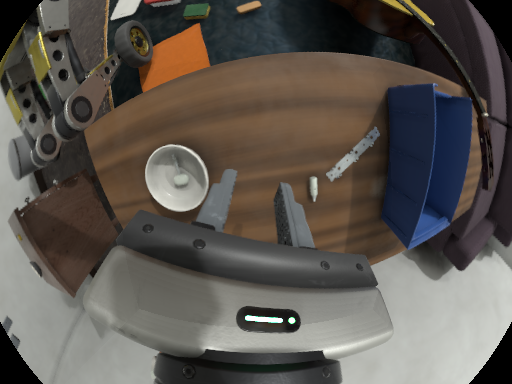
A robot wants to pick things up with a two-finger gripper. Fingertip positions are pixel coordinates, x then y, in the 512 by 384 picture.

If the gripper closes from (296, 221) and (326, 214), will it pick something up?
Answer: No

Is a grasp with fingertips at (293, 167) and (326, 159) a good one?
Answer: No

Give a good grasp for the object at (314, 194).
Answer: [[302, 190], [323, 186]]

